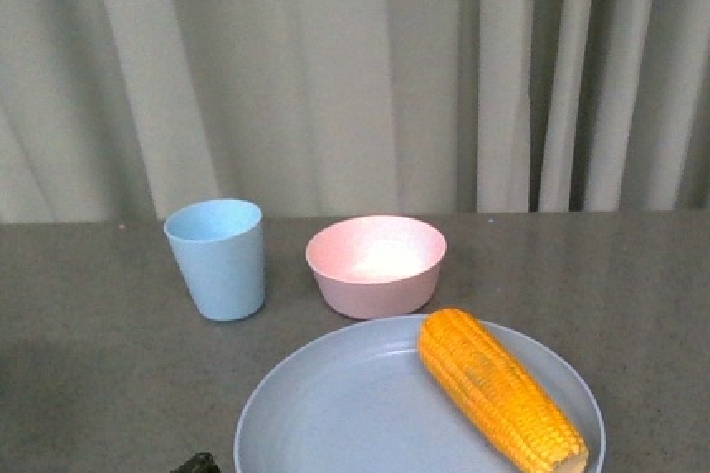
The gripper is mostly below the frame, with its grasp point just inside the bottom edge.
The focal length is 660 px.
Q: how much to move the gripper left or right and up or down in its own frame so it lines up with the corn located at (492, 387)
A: right: 2.6 cm, down: 17.3 cm
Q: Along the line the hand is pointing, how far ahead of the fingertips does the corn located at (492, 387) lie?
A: 25.9 cm
